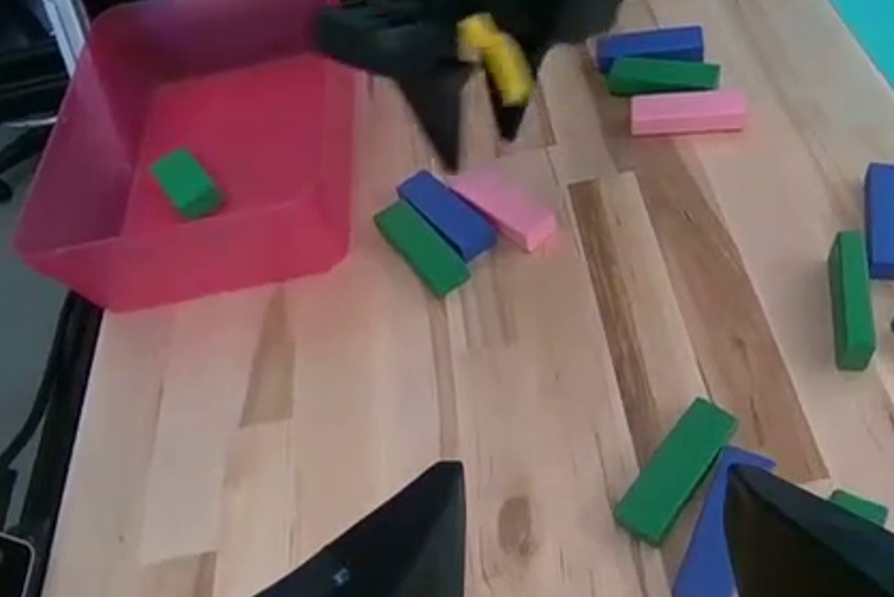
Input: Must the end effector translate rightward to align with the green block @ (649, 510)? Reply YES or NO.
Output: YES
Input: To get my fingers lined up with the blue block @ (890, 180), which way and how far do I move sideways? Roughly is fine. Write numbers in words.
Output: right one hundred eighty-six millimetres
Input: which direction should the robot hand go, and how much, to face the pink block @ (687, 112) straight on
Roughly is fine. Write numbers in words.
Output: right seventy-eight millimetres; up fifty-six millimetres
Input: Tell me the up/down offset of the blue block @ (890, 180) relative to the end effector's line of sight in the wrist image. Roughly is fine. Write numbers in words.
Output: up nineteen millimetres
